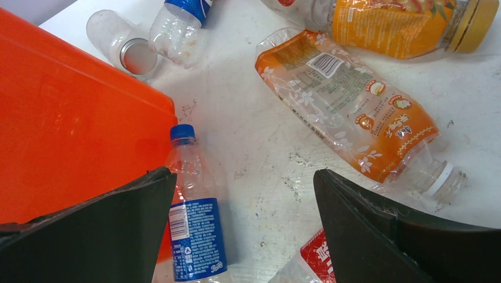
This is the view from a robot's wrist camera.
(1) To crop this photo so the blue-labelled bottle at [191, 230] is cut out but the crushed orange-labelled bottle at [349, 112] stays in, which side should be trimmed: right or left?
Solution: Left.
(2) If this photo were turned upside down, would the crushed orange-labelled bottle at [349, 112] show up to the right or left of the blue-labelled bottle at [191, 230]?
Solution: Left.
